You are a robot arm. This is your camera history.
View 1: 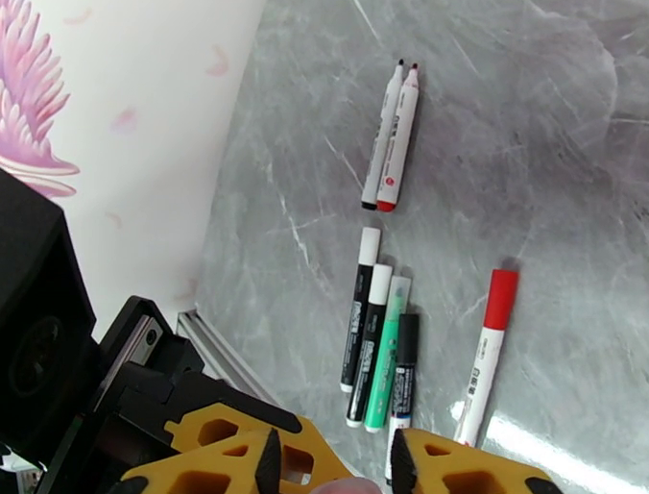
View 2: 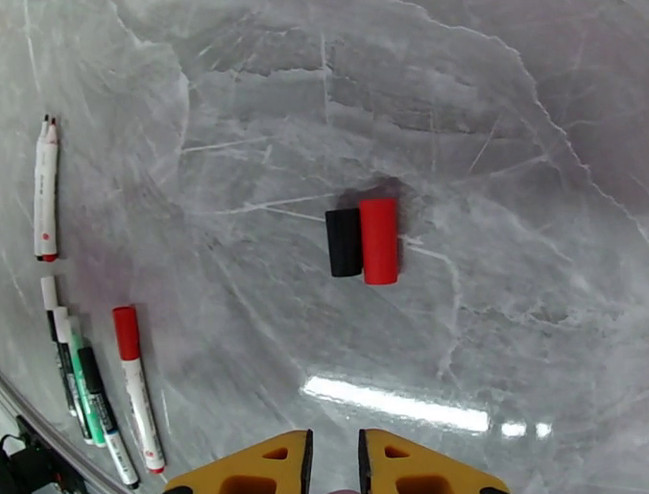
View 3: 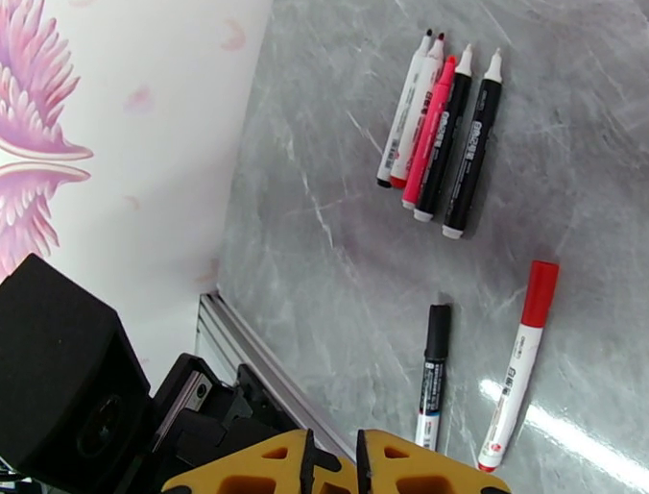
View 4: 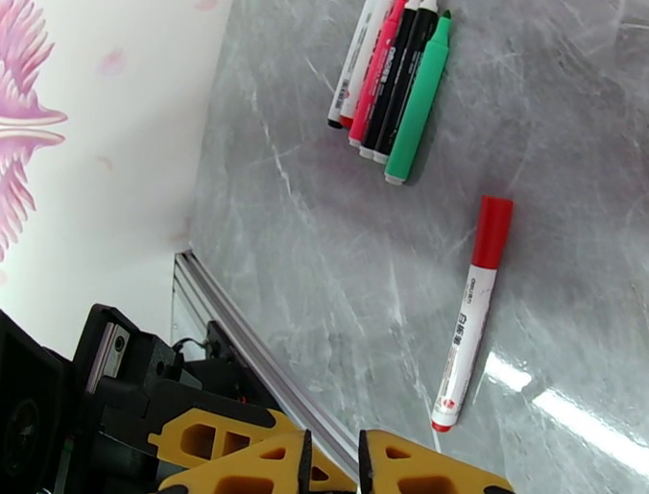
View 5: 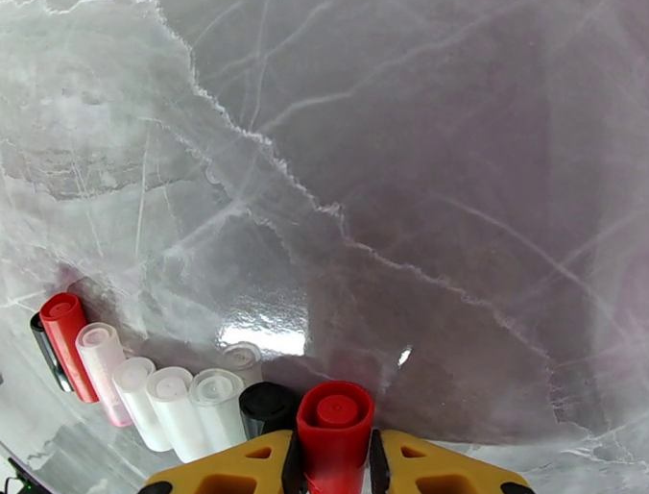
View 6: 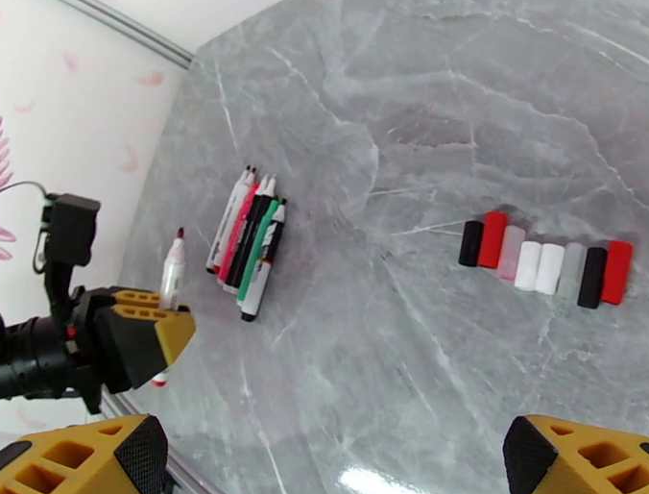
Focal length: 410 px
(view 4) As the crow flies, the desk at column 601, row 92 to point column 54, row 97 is 67.5 cm.
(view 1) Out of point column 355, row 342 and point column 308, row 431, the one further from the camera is point column 355, row 342.
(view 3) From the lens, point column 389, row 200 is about 33.7 cm away.
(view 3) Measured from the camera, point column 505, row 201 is 24.6 cm away.
